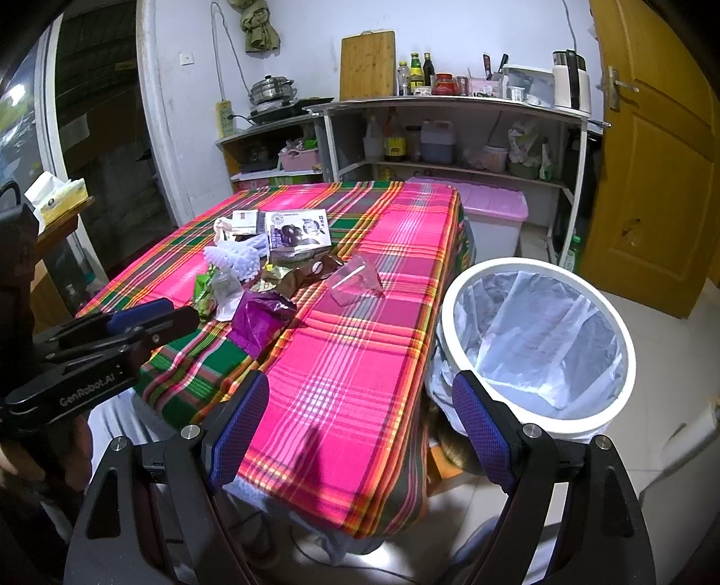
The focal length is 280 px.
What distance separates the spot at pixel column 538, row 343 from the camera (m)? 0.343
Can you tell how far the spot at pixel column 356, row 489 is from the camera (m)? 0.131
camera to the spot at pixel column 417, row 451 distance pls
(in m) 0.232
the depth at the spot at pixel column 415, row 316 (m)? 0.235
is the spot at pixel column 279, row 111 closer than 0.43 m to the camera No.
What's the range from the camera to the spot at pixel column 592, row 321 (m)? 0.265
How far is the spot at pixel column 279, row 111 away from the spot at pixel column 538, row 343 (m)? 1.329
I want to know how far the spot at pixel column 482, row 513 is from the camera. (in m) 0.439
